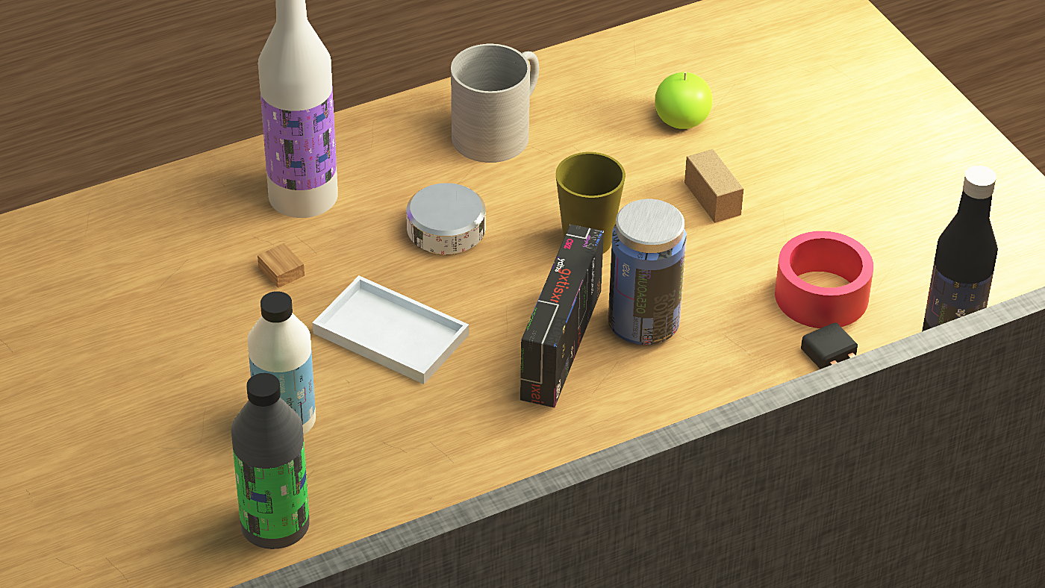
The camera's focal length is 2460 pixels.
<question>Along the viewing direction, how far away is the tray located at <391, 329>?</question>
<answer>2.55 m</answer>
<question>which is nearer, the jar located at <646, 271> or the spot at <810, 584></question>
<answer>The spot at <810, 584></answer>
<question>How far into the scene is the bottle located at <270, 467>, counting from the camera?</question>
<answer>2.26 m</answer>
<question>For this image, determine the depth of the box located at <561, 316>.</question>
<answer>2.44 m</answer>
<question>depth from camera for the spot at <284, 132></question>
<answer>2.59 m</answer>
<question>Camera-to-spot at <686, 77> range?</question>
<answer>2.76 m</answer>
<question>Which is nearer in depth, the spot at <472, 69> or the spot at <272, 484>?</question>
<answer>The spot at <272, 484></answer>
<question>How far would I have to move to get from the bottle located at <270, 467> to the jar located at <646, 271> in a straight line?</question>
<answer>0.45 m</answer>
